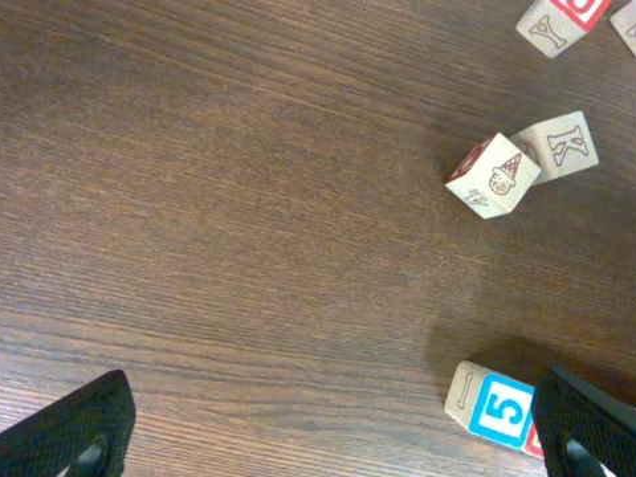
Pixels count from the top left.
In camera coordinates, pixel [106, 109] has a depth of 22.7 cm.
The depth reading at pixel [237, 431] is 22.1 cm.
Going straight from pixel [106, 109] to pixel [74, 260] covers 7.9 cm.
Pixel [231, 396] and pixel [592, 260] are 22.0 cm apart.
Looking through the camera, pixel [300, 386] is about 22.6 cm away.
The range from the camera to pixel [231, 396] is 22.2 cm.
